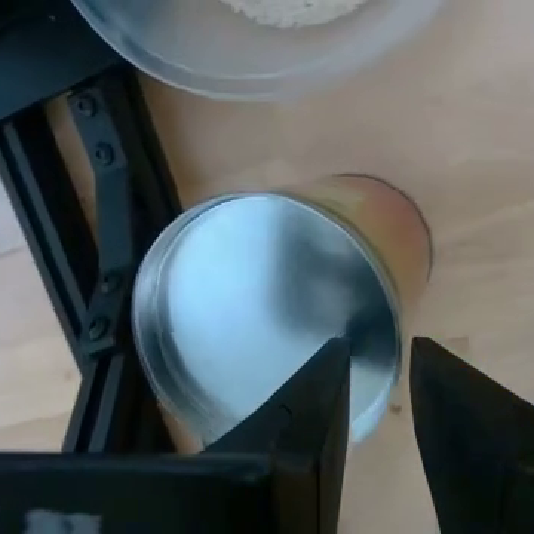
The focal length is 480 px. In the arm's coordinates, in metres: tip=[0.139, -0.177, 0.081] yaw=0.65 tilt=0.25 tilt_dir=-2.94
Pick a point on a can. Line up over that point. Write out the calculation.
Can: pixel (261, 321)
Spot straight below the gripper: (376, 354)
Gap right in the picture ≈ -0.027 m
Gap up in the picture ≈ 0.006 m
Picture right, in the arm's axes = (cos(yaw), sin(yaw)) = (cos(0.65), sin(0.65)) = (0.796, 0.605)
Picture up, in the arm's axes = (-sin(yaw), cos(yaw)) = (-0.605, 0.796)
Move = gap right × picture right + gap up × picture up = -0.027 × (0.796, 0.605) + 0.006 × (-0.605, 0.796) = (-0.025, -0.012) m
Goal = tip + move = (0.139, -0.177) + (-0.025, -0.012) = (0.114, -0.189) m
Length of the move = √((-0.025)² + (-0.012)²) = 0.028 m
Lined up to begin with (within 0.02 m)? 0.028 ≥ 0.02, so no
